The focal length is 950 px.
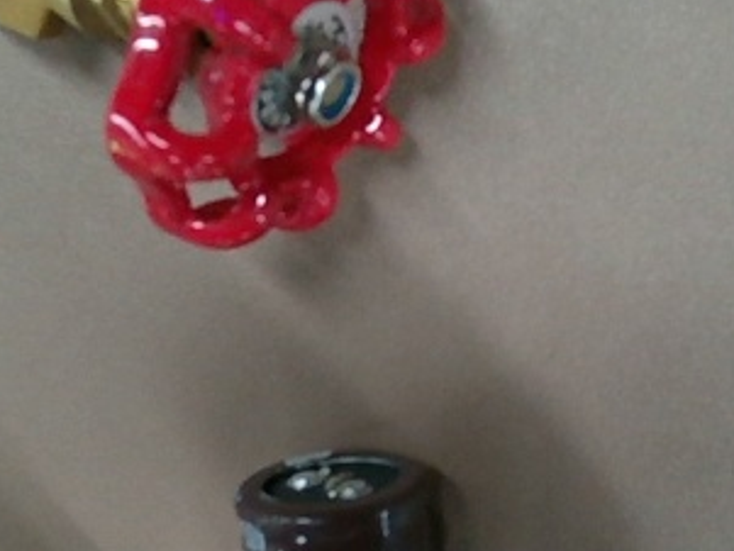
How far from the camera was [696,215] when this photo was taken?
0.459 ft

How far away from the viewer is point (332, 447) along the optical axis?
15.8cm

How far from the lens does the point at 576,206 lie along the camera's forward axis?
14.3 cm

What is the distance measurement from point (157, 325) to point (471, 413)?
5.5cm

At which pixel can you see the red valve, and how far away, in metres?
(281, 45), 0.106 metres

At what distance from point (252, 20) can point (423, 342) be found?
0.064m

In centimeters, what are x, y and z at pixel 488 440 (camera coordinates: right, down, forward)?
(2.0, 2.7, 15.2)

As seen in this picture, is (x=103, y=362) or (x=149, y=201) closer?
(x=149, y=201)

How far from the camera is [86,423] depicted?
0.549 ft

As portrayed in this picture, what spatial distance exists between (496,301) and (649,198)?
0.027m

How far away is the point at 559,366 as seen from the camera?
0.148 meters

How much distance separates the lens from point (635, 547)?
0.489ft

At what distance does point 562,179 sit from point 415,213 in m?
0.023

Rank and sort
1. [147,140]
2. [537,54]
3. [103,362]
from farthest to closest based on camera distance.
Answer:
[103,362], [537,54], [147,140]

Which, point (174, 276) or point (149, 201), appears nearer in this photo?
point (149, 201)

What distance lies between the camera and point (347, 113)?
12.4 cm

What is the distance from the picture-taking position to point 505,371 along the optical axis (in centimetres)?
15.0

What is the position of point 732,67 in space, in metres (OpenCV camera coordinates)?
(0.052, -0.029, 0.136)
